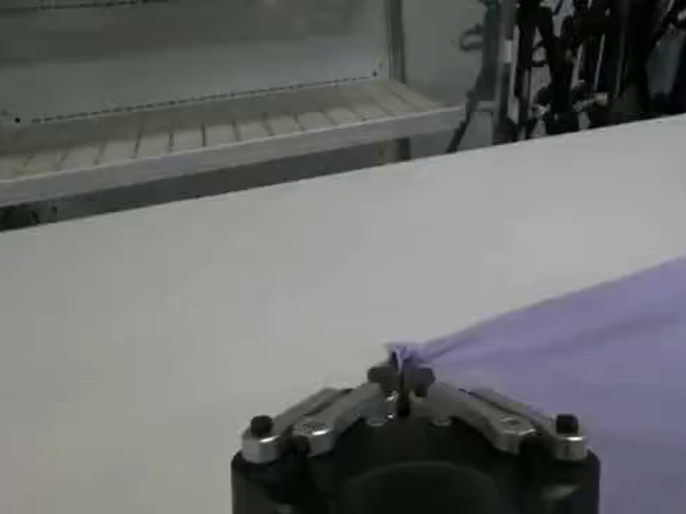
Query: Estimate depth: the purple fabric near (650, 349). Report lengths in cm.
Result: 22.5 cm
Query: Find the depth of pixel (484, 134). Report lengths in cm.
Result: 124.5 cm
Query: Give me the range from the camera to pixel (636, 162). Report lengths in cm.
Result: 43.7 cm
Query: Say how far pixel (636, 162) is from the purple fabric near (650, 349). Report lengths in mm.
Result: 287 mm
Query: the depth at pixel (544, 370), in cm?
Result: 22.1 cm
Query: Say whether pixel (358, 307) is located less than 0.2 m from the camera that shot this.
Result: No
